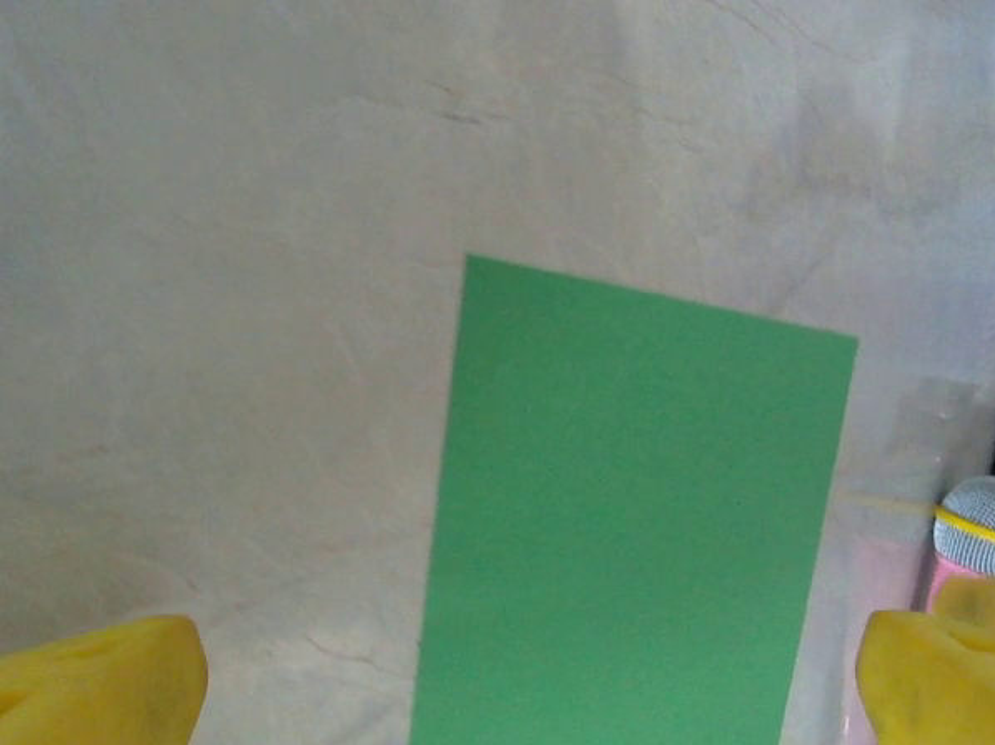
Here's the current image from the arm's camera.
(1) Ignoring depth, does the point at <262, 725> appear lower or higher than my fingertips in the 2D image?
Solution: lower
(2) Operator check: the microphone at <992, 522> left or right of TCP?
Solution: right
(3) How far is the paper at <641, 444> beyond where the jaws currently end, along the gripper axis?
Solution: 0.088 m
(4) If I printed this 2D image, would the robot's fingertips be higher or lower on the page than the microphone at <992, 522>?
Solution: lower
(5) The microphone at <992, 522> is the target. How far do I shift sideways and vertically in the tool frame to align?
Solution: 0.242 m to the right / 0.131 m down
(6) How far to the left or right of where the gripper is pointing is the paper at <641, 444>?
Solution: 0.032 m to the right
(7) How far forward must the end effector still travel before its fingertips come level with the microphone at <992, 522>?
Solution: 0.204 m
